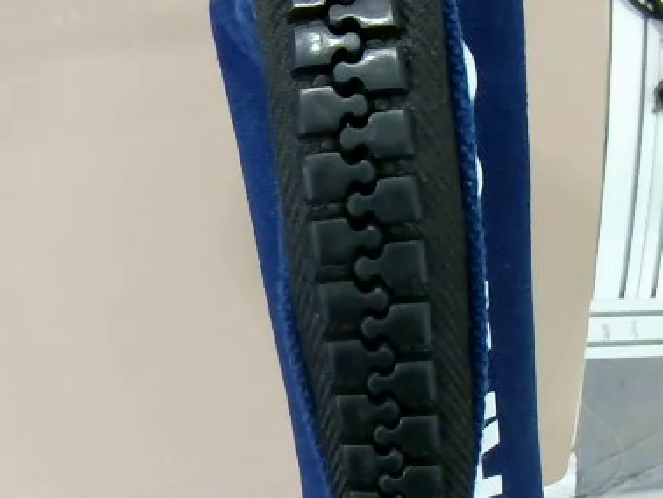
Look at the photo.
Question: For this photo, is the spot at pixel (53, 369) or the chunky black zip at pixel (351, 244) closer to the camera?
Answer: chunky black zip at pixel (351, 244)

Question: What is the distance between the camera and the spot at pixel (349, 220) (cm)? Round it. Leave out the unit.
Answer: 7

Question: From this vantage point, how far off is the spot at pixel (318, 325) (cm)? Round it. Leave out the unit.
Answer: 7

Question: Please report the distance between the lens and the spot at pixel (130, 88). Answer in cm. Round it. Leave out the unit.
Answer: 34

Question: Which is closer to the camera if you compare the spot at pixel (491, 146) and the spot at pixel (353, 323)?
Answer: spot at pixel (353, 323)

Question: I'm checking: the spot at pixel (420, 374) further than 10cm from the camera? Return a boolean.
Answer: false

